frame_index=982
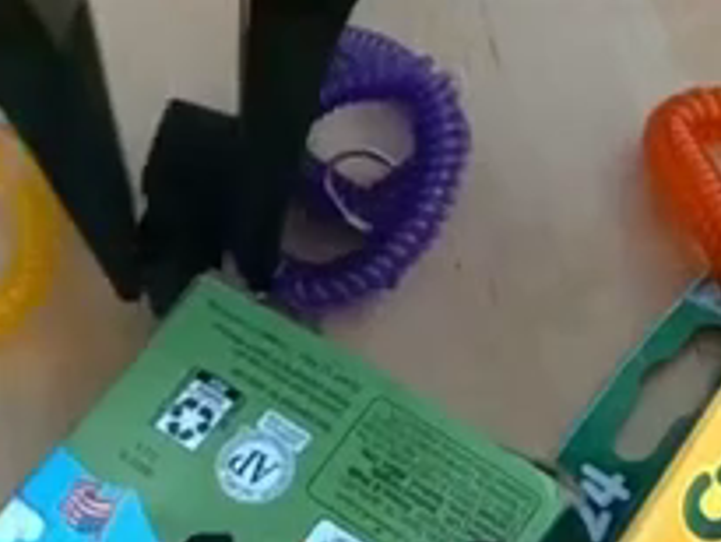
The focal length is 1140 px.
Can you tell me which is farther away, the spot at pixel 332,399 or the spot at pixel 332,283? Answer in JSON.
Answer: {"answer": "spot at pixel 332,283"}
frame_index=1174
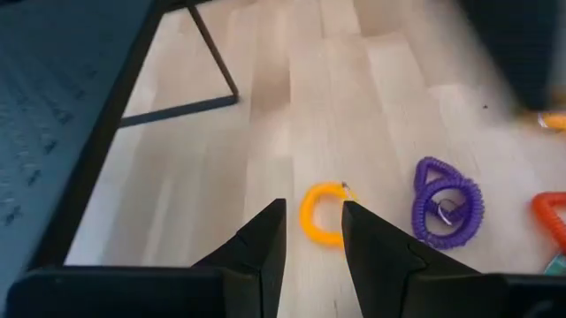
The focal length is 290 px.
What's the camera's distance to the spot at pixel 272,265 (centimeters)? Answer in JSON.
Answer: {"answer_cm": 7.1}
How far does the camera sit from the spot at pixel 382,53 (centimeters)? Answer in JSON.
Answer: {"answer_cm": 33.7}
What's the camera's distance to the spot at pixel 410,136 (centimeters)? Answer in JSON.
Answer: {"answer_cm": 26.2}
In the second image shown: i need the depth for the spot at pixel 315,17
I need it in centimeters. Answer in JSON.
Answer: {"answer_cm": 41.6}
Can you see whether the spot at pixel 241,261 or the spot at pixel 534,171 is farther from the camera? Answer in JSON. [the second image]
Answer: {"answer": "spot at pixel 534,171"}
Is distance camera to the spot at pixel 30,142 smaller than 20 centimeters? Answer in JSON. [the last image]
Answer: {"answer": true}
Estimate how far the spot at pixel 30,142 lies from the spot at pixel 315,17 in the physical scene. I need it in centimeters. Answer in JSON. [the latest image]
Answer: {"answer_cm": 38.7}
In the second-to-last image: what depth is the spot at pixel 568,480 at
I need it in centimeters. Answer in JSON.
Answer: {"answer_cm": 20.0}
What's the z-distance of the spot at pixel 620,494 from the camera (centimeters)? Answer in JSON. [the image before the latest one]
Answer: {"answer_cm": 19.7}
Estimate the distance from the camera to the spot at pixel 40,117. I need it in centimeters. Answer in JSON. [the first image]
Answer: {"answer_cm": 18.2}
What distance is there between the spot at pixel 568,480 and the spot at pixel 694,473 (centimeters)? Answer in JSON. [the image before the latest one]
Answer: {"answer_cm": 3.0}
